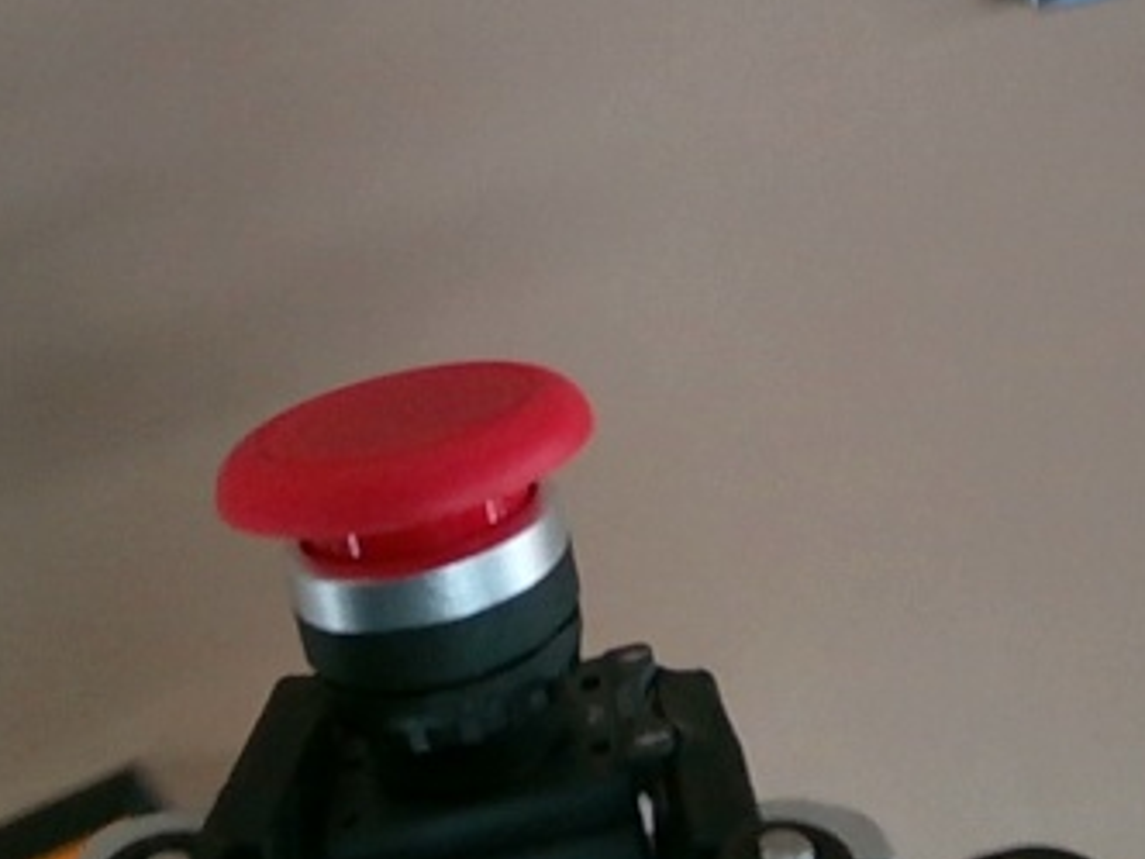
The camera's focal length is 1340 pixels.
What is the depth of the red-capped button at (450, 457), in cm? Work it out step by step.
Real size ~ 3.8 cm
Edges: (239, 527), (586, 412)
Apparent size = sqrt((586 - 239)**2 + (527 - 412)**2) = 366 px
Depth = focal length * real size / apparent size = 1340 * 3.8 / 366 = 13.9 cm
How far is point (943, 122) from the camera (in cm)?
43.9
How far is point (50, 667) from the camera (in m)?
0.460
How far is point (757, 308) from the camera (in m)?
0.452
